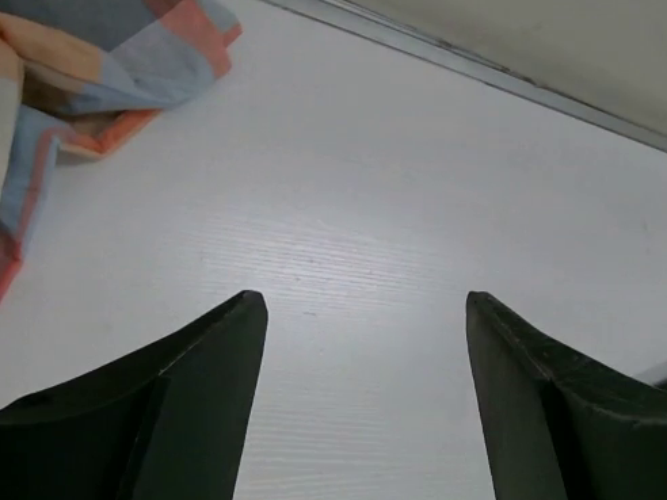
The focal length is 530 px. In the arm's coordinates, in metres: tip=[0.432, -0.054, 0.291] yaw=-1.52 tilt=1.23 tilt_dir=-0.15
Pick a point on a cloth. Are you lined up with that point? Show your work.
Cloth: pixel (91, 35)
Going straight down, the gripper lands at: (198, 361)
Offset right in the image ≈ -0.097 m
Offset up in the image ≈ 0.220 m
Image right, in the arm's axes = (cos(yaw), sin(yaw)) = (cos(-1.52), sin(-1.52)) = (0.051, -0.999)
Image up, in the arm's axes = (-sin(yaw), cos(yaw)) = (0.999, 0.051)
Move = offset right × image right + offset up × image up = -0.097 × (0.051, -0.999) + 0.220 × (0.999, 0.051) = (0.215, 0.108) m
New position = tip + move = (0.432, -0.054) + (0.215, 0.108) = (0.647, 0.054) m
Length of the move = √(0.215² + 0.108²) = 0.241 m
Lined up (within 0.02 m)? 0.241 ≥ 0.02, so no
